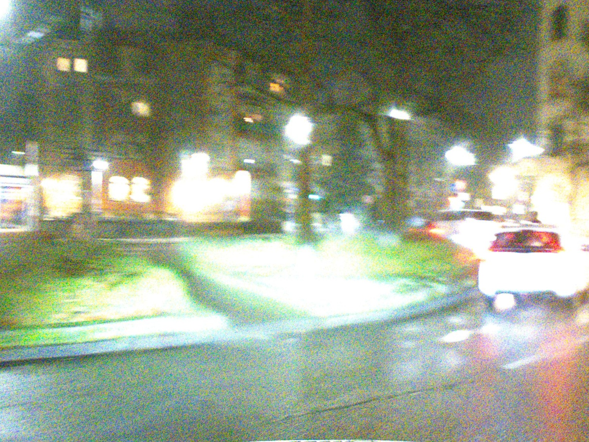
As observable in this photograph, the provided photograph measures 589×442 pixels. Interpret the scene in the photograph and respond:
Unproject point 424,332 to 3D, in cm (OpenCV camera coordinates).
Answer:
(177, 145, 830)

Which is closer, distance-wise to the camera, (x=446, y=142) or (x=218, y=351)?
(x=218, y=351)

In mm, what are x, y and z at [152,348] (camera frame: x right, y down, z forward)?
(-1658, 1419, 7139)

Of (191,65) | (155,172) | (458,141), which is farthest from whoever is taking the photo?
(155,172)

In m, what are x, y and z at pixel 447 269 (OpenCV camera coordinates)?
(3.53, 1.05, 13.96)

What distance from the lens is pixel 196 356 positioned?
7408 mm

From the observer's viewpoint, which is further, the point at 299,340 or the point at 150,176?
the point at 150,176

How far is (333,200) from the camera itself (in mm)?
69483

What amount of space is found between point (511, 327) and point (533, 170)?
31.4m

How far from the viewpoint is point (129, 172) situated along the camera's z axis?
60.2 metres

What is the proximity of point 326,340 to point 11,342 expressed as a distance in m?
3.68

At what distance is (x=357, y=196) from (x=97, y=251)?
58695mm

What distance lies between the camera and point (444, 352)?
7.22m

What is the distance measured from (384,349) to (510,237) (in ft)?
16.5

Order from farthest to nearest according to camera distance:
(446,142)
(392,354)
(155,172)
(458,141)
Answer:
(155,172) > (446,142) > (458,141) > (392,354)

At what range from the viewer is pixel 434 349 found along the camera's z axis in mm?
7214

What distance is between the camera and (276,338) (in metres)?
8.03

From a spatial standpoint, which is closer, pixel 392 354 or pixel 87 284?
pixel 392 354

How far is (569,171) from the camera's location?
121 feet

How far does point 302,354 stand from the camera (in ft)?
23.4

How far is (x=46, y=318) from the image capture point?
7055 mm

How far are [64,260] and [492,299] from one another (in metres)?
7.55

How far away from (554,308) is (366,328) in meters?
3.82
